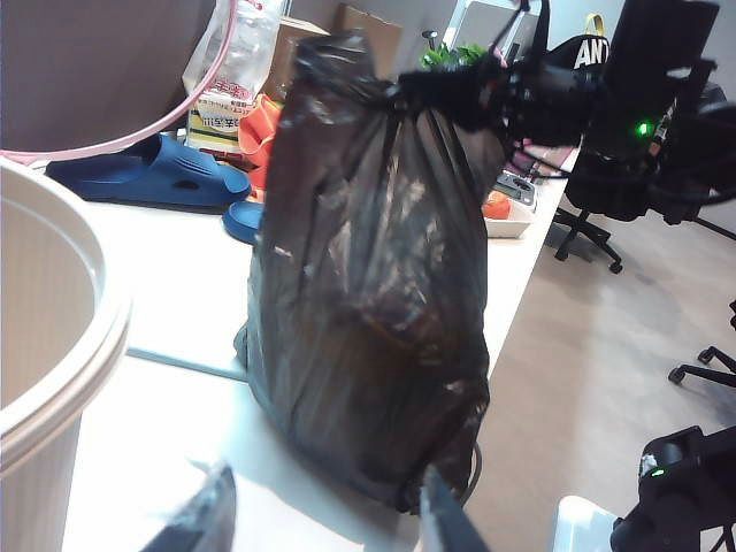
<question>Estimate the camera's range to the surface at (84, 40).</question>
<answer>approx. 71.1 centimeters</answer>
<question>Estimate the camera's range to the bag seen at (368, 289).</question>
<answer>approx. 38.0 centimeters</answer>
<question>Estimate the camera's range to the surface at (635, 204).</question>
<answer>approx. 287.7 centimeters</answer>
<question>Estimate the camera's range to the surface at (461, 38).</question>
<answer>approx. 228.9 centimeters</answer>
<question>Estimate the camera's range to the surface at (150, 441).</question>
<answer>approx. 46.5 centimeters</answer>
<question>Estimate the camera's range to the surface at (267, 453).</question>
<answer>approx. 49.3 centimeters</answer>
